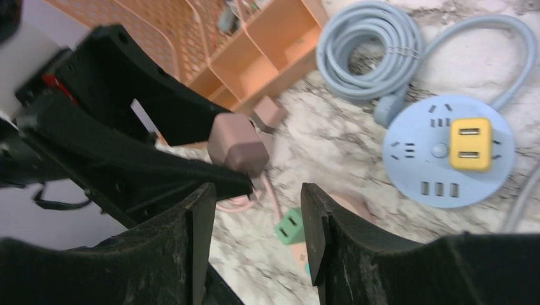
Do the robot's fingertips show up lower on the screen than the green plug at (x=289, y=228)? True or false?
false
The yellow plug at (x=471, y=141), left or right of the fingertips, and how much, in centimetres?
right: 15.9 cm
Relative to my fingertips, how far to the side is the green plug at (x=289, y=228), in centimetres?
right: 2.7 cm
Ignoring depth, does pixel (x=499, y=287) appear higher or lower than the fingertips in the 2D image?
lower
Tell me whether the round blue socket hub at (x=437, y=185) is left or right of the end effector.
right
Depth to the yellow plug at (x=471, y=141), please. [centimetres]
around 20.7 cm
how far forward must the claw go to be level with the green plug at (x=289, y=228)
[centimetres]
around 5.1 cm
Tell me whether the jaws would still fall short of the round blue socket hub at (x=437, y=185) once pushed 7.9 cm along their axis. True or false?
false
